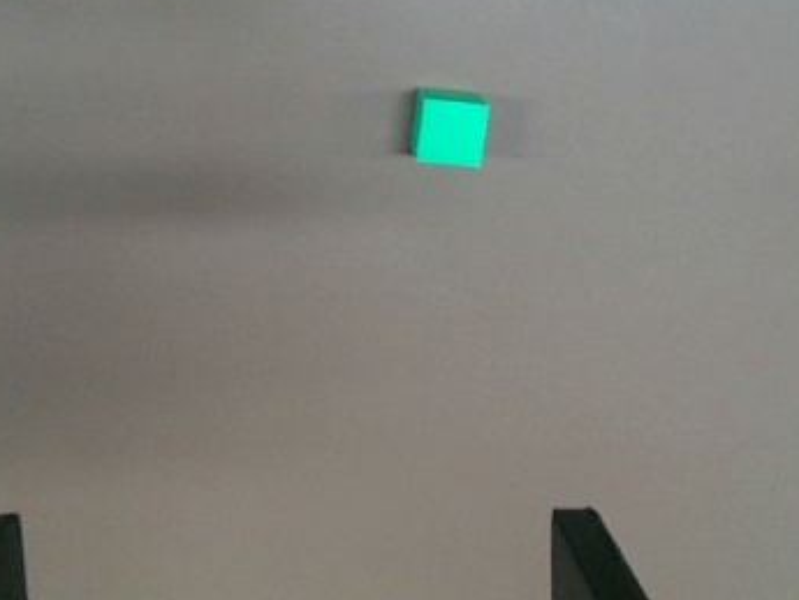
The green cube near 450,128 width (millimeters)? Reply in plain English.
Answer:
The true width of the green cube near 450,128 is 40 mm.
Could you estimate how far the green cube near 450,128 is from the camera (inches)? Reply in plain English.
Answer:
The green cube near 450,128 lies at roughly 18.9 in from the camera.
